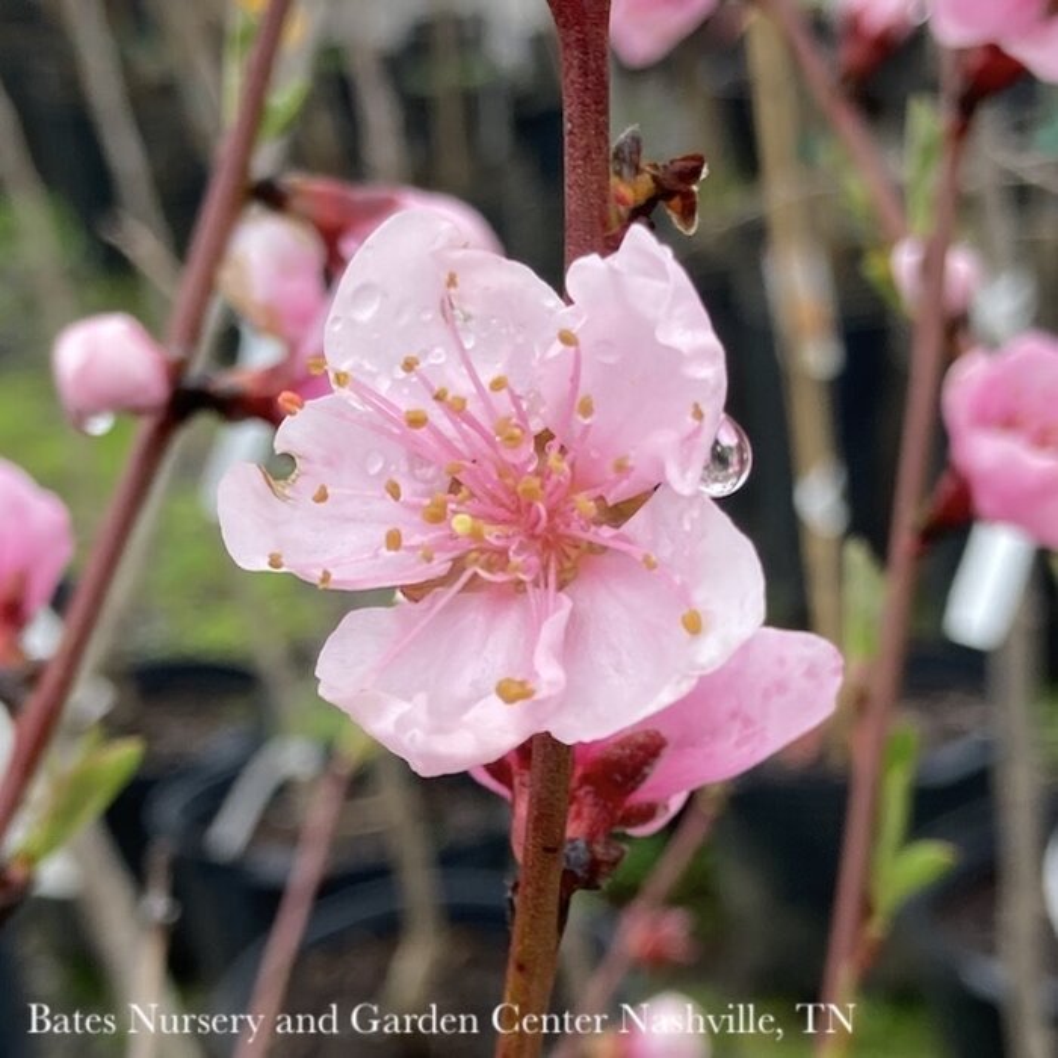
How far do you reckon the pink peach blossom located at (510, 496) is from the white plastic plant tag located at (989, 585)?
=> Approx. 13 cm.
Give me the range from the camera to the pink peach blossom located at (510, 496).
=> Approx. 17 cm.
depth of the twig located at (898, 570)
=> Approx. 24 cm.
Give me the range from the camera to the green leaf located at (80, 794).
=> Approx. 22 cm.
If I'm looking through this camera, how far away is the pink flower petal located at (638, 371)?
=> Approx. 16 cm.
